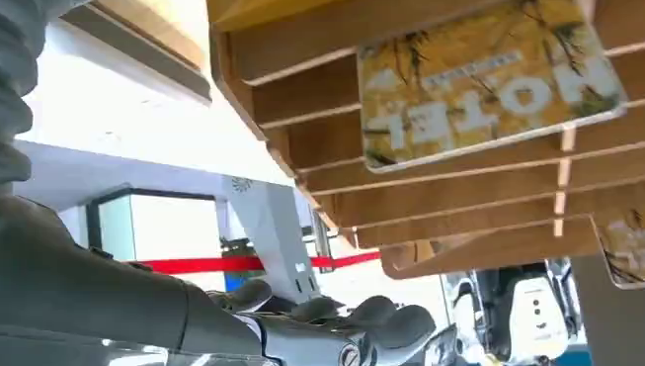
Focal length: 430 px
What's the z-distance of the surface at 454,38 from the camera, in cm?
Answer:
10.9 cm
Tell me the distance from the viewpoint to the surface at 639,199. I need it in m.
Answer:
0.189 m
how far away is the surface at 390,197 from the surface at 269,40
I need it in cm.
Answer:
9.9 cm
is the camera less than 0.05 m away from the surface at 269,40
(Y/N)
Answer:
N
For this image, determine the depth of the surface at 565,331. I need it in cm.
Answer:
185.3 cm
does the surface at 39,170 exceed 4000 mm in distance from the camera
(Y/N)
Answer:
N
